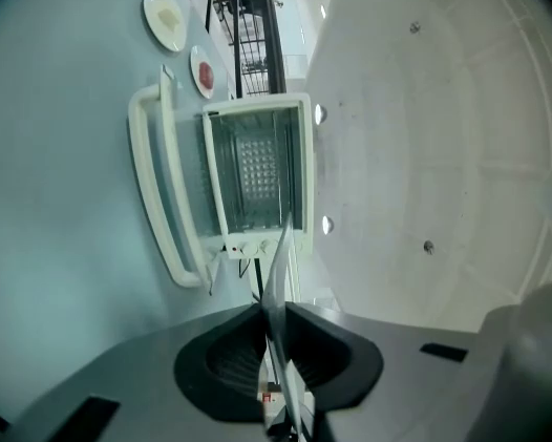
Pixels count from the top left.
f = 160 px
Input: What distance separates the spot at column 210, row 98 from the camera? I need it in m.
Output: About 0.38m.
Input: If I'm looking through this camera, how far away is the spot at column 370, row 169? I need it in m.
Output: About 3.43m.
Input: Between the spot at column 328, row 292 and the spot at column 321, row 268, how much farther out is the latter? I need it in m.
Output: About 0.61m.
